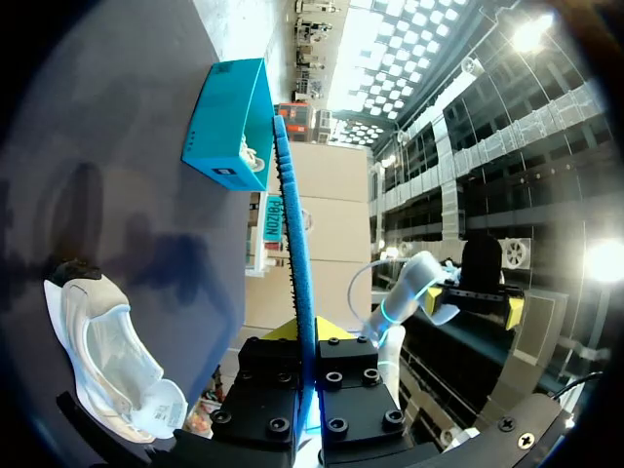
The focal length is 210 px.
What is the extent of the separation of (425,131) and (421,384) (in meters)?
7.757

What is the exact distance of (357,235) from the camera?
2.430 meters

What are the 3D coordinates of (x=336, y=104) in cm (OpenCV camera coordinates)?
(92.8, -466.6, 605.1)

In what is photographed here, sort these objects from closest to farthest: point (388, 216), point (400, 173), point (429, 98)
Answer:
1. point (429, 98)
2. point (400, 173)
3. point (388, 216)

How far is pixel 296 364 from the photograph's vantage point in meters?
0.072

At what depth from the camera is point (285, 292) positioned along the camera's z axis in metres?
2.166

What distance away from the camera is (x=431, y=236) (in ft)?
17.306

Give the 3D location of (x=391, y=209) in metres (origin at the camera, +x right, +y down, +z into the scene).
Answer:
(2.890, -1.057, 6.897)

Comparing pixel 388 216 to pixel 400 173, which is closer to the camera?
pixel 400 173

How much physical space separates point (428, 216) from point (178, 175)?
6376 mm

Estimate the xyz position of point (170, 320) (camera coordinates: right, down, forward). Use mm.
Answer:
(-306, 178, 349)

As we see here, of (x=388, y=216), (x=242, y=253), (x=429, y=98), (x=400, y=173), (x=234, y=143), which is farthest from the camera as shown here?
(x=388, y=216)

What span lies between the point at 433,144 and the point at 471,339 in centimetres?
548.5

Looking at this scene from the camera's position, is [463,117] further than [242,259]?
Yes

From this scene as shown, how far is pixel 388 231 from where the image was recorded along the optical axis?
7.248m

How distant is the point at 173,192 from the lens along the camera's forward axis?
353 millimetres

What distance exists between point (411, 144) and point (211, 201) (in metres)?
7.312

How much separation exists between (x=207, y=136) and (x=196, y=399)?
0.688 m

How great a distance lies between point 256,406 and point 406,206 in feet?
23.656

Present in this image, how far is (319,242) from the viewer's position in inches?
93.85

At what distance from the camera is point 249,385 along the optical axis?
61mm

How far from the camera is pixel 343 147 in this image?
2665mm

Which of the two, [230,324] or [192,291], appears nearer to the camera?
[192,291]
